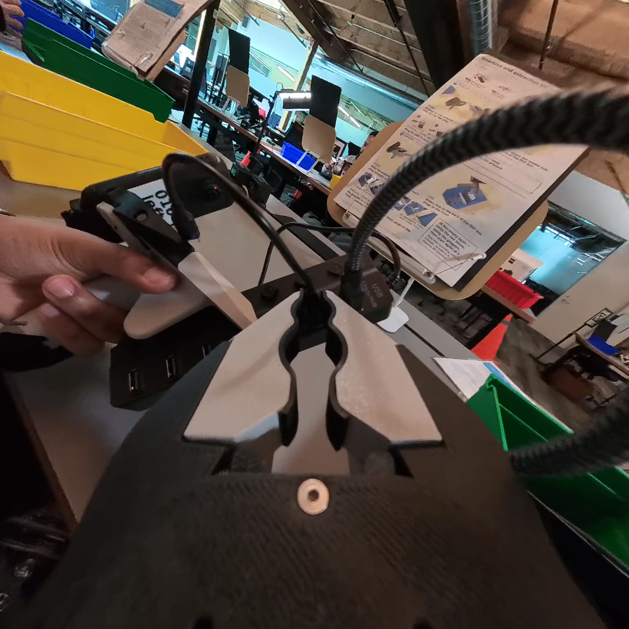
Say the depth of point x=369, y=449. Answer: 68 millimeters
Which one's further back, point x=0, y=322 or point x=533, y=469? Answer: Point x=0, y=322
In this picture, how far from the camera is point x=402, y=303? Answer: 729 millimeters
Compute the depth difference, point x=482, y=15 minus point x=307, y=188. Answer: 460 millimeters
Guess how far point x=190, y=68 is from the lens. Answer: 4015 millimeters
